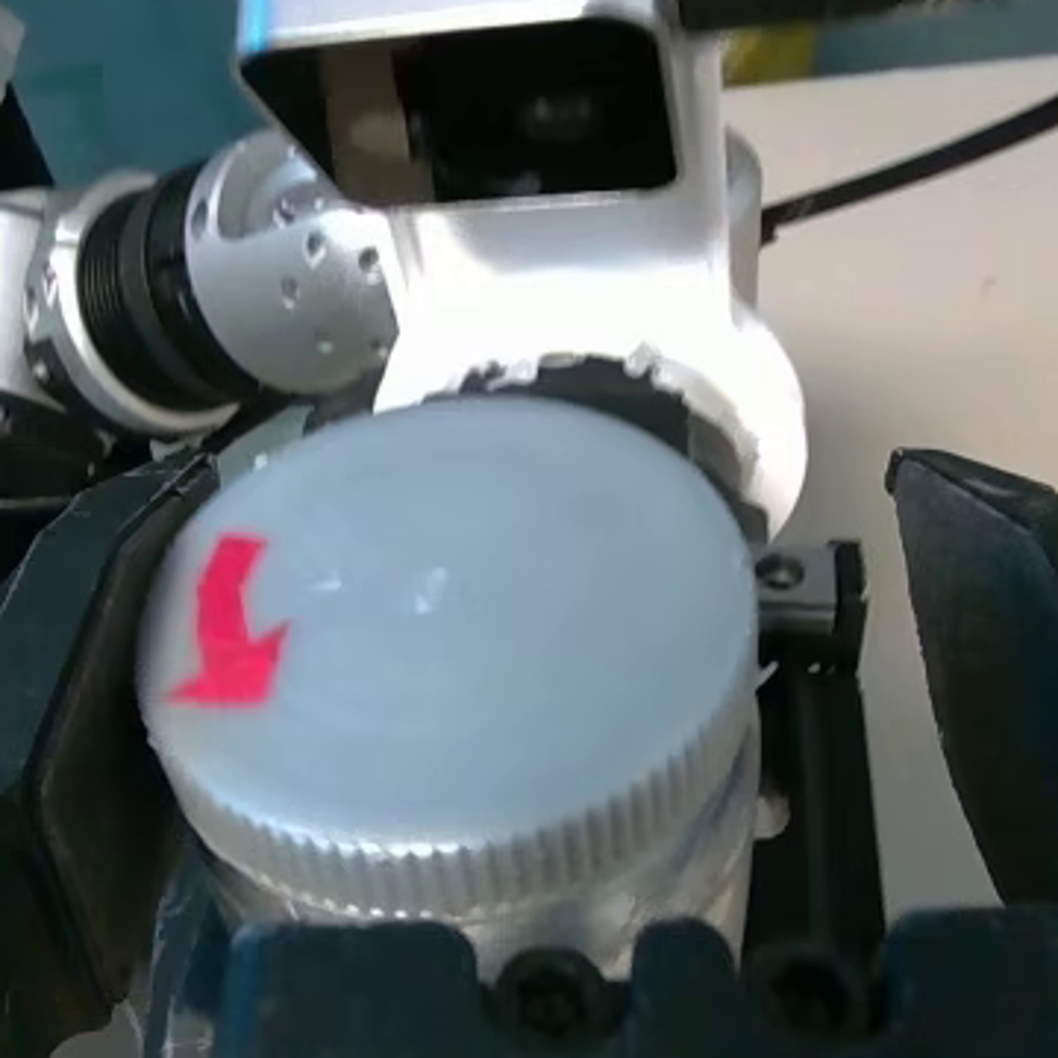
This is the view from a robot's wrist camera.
Along the camera's viewing axis, the cap is 3.7 inches out.
Width-wise, the cap comes in at 2.0 inches.
